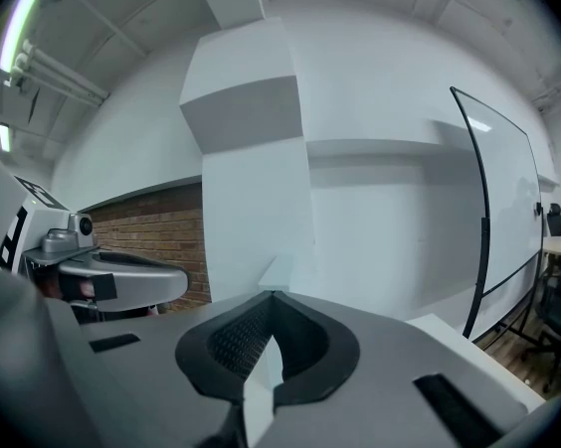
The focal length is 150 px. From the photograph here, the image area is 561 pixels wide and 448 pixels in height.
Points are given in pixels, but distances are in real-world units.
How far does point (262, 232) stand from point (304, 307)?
426mm

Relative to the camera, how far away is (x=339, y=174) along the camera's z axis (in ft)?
2.089

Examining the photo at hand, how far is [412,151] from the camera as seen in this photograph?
1.741 feet

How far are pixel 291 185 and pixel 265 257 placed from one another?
260 mm

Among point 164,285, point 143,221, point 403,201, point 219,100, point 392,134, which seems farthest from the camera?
point 143,221

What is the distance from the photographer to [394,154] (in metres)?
0.587

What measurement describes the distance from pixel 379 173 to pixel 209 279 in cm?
87.4

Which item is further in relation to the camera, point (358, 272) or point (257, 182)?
point (358, 272)

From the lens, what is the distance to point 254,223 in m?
0.506

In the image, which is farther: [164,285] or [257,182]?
[257,182]

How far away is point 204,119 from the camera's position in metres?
0.419

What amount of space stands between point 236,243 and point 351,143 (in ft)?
1.910

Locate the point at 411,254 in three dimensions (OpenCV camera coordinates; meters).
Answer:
(0.646, 0.160, 0.605)

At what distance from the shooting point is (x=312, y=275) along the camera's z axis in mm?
481

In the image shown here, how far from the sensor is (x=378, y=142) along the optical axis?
0.487 metres

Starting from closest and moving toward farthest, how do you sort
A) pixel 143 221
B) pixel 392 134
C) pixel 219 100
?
pixel 219 100 < pixel 392 134 < pixel 143 221

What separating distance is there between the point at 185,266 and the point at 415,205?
1258 millimetres

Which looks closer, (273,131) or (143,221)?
(273,131)

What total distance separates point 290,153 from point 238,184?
21.4 centimetres

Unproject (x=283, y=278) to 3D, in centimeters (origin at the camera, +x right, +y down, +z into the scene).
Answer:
(0.7, 10.6, 28.2)

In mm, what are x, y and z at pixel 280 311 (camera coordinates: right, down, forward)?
(0, 61, 97)

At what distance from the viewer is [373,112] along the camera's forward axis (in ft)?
1.505

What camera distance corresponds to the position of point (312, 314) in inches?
3.00
